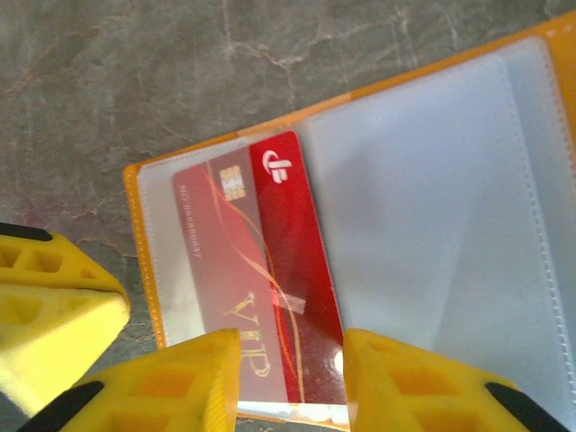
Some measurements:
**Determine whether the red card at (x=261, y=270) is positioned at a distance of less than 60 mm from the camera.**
nope

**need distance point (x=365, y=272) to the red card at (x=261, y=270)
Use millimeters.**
36

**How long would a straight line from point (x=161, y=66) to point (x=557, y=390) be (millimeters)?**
170

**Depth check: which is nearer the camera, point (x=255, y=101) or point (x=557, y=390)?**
point (x=557, y=390)

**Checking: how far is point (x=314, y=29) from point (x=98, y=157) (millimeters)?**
124

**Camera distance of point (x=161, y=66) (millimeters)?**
148

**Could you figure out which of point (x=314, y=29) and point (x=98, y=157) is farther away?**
point (x=98, y=157)

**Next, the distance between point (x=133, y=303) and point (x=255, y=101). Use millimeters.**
111

